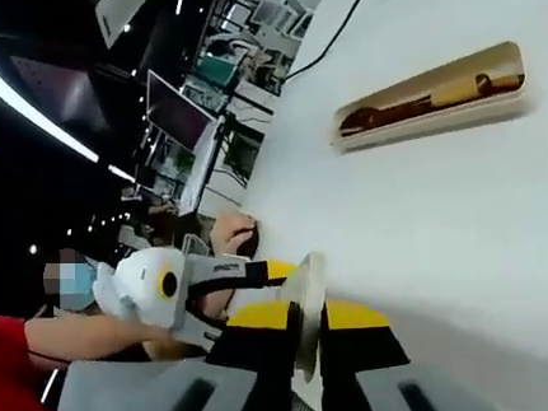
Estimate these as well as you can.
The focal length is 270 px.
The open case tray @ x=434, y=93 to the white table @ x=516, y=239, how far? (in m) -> approx 0.138 metres
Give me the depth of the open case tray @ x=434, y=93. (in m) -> That's 0.180 metres.
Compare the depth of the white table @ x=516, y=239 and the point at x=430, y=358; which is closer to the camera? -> The white table @ x=516, y=239 is closer.
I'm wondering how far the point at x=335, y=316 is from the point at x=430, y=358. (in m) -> Roughly 0.106 metres in a straight line.
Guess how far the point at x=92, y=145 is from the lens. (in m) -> Roughly 3.730 metres from the viewpoint.
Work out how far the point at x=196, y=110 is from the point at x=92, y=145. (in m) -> Around 4.296 metres, point to point.
